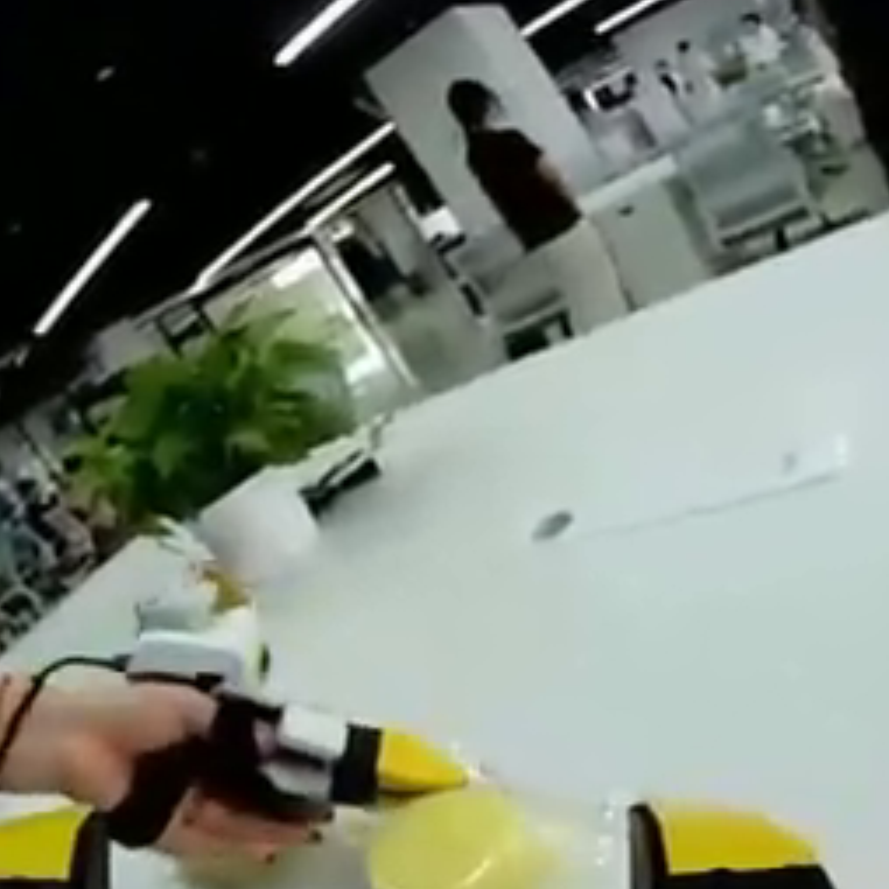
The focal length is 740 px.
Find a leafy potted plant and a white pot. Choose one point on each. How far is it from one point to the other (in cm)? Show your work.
Leafy potted plant: at (211, 418), depth ~ 87.8 cm
White pot: at (260, 530), depth ~ 92.3 cm
Offset across the image ~ 14.8 cm
Depth offset = 92.3 - 87.8 = 4.5 cm
Straight-line distance = sqrt(offset across the image**2 + depth offset**2) = sqrt(14.8**2 + 4.5**2) = 15.5 cm
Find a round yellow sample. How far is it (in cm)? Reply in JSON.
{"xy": [460, 862], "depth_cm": 29.3}
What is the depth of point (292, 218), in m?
5.850
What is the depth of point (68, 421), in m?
6.017
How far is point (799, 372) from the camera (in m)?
0.570
